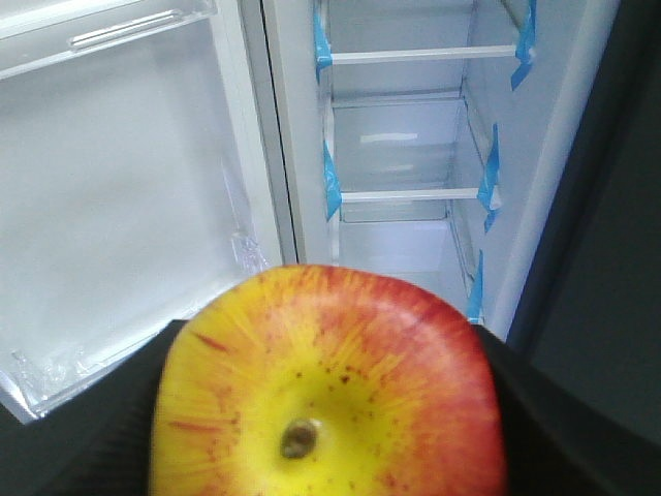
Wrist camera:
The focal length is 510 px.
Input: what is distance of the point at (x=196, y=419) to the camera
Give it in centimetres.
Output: 8.3 centimetres.
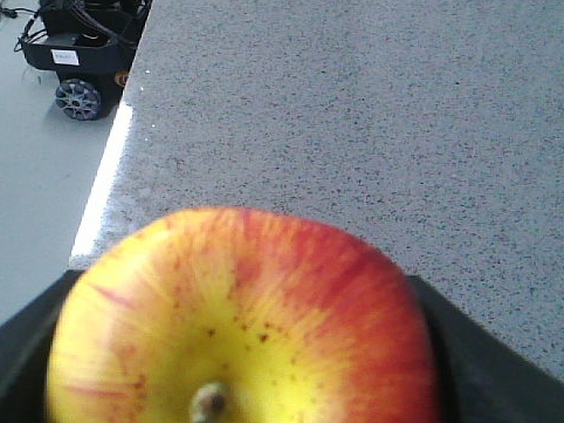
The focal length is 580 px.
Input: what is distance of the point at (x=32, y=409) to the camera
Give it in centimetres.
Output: 8.4 centimetres.
